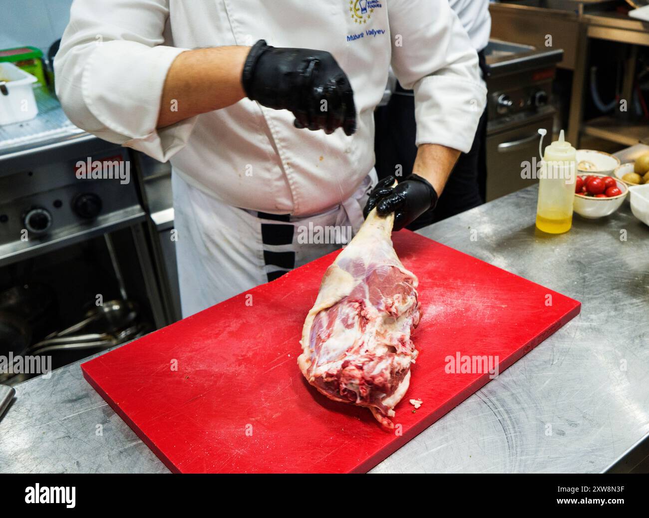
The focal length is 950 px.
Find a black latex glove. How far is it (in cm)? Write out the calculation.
Location: (301, 86)
Opposite edges: (246, 58), (356, 115)
Span in pixels = √((356 - 246)² + (115 - 58)²) = 124 px
Physical span ≈ 16.9 cm
Distance from the camera = focal length · physical span / span in pixels = 950 · 16.9 / 124 = 129.5 cm
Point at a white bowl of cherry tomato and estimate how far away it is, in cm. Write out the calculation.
Location: (598, 194)
Opposite edges: (574, 199), (628, 189)
Span in pixels = √((628 - 574)² + (199 - 189)²) = 55 px
Physical span ≈ 9.6 cm
Distance from the camera = focal length · physical span / span in pixels = 950 · 9.6 / 55 = 165.8 cm
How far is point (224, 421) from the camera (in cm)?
126.5
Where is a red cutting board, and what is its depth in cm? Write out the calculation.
Location: (272, 394)
Opposite edges: (120, 413), (579, 304)
Span in pixels = √((579 - 120)² + (413 - 304)²) = 472 px
Physical span ≈ 66.8 cm
Distance from the camera = focal length · physical span / span in pixels = 950 · 66.8 / 472 = 134.4 cm
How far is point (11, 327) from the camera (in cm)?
201.0
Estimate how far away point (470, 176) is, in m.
2.197
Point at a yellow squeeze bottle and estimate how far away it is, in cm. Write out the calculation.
Location: (557, 187)
Opposite edges: (553, 232), (562, 129)
Span in pixels = √((562 - 553)² + (232 - 129)²) = 103 px
Physical span ≈ 17.4 cm
Distance from the camera = focal length · physical span / span in pixels = 950 · 17.4 / 103 = 160.5 cm
